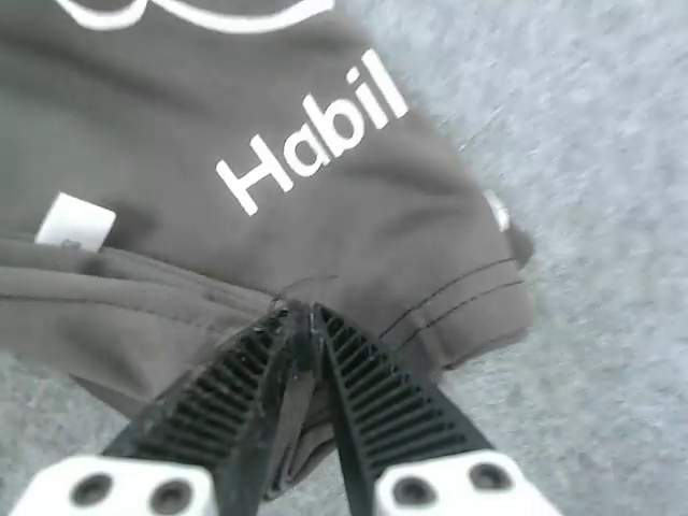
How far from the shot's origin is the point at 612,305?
0.18 meters

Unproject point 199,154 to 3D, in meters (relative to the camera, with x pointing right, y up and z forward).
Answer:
(-0.043, 0.031, 0.151)

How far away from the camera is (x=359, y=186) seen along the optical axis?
15.6cm

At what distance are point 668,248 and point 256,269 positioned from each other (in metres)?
0.15

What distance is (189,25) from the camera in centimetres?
14.4

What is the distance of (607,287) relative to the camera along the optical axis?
17.7 centimetres

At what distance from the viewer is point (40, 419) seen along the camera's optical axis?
0.553ft

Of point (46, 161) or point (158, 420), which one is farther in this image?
point (46, 161)

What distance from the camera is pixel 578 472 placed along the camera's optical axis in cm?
19.0

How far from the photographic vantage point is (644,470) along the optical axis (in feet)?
0.63

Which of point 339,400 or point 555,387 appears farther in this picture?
point 555,387

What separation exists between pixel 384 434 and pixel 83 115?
0.415ft

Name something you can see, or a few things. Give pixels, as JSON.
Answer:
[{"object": "brown cloth", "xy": [270, 194]}]

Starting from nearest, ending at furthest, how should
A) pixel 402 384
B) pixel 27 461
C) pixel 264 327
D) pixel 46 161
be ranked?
pixel 402 384, pixel 264 327, pixel 46 161, pixel 27 461

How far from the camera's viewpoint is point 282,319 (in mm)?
125

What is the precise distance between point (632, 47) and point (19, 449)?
250 millimetres

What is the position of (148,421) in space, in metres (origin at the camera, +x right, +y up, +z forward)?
(-0.033, -0.030, 0.086)

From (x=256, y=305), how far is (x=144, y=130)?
6.4cm
